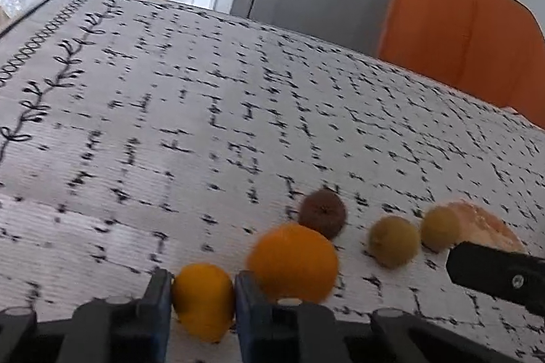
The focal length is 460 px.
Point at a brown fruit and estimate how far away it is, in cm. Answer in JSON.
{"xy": [321, 210], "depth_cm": 22.3}
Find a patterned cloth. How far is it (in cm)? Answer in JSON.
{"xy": [115, 138], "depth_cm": 24.7}
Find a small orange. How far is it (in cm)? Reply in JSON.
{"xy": [294, 263], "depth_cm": 17.5}
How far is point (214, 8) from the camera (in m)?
1.662
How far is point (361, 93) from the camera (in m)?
0.404
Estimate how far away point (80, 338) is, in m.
0.083
